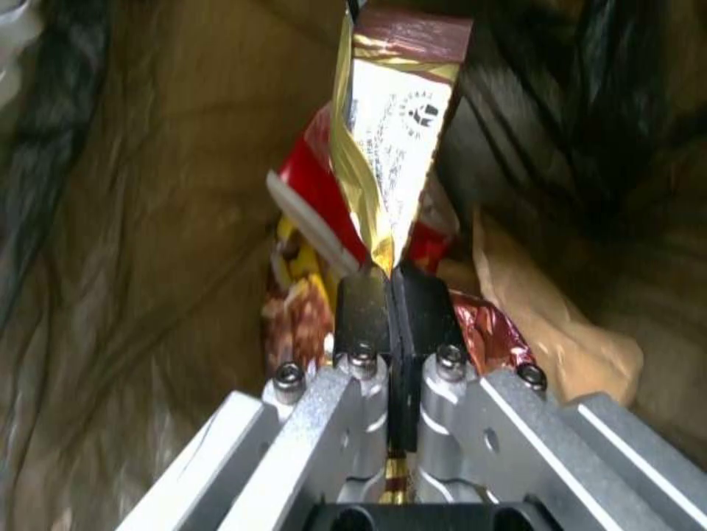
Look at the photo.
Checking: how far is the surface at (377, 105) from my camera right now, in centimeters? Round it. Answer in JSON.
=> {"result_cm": 13}
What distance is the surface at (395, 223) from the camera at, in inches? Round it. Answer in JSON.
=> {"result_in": 5}
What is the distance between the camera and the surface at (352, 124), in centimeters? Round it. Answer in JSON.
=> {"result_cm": 13}
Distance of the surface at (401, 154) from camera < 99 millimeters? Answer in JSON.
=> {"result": false}
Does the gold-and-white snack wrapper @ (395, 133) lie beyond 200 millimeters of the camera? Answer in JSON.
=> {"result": false}
